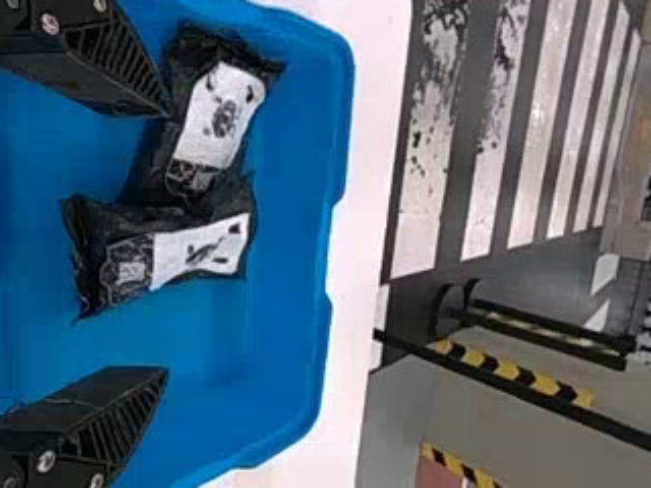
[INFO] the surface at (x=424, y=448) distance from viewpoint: 103.0 inches
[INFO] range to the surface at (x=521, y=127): 112.5 inches
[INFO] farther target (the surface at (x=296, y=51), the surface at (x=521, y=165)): the surface at (x=521, y=165)
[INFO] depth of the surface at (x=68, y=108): 10.2 inches
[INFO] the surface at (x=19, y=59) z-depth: 5.3 inches
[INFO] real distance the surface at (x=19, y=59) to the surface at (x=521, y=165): 127.1 inches
